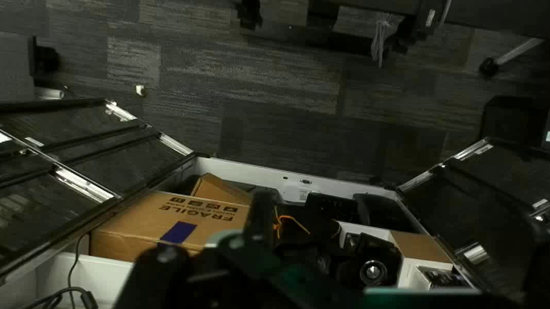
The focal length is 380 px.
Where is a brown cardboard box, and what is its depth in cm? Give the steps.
Position in the image: (212, 189)
Opposite edges: (195, 184), (248, 193)
Size in the image = sqrt((248 - 195)^2 + (193 - 184)^2) = 54 px
Physical size: about 13.5 cm
Depth = focal length * physical size / size in the image = 380 * 13.5 / 54 = 95.0 cm
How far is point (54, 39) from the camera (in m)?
1.172
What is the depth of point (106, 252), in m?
0.722
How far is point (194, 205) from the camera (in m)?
0.841
